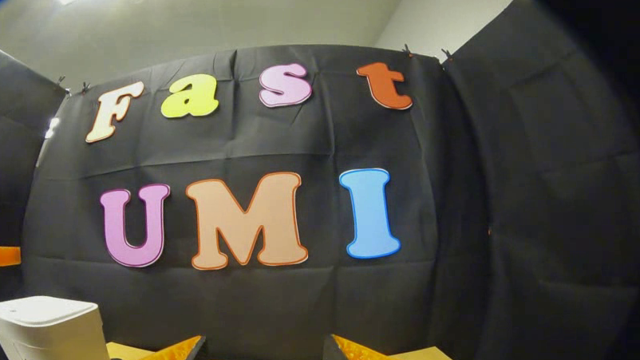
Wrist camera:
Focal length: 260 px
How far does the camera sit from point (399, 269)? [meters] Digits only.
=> 0.634
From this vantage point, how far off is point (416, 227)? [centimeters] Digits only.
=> 68.0
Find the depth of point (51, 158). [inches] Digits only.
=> 24.2
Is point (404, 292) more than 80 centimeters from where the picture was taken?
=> No.
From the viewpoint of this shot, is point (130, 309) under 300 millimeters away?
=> No.
